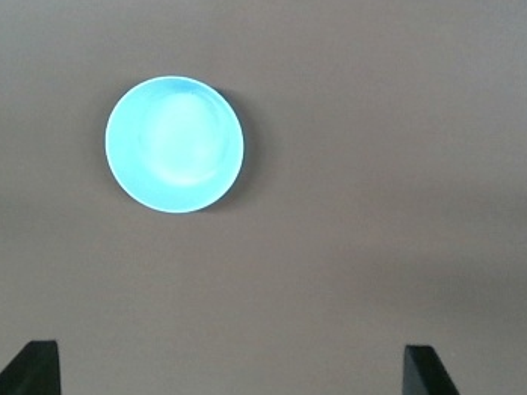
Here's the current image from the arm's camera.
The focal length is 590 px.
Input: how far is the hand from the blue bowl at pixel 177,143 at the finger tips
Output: That's about 0.390 m.
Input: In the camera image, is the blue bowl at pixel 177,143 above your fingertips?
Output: Yes.
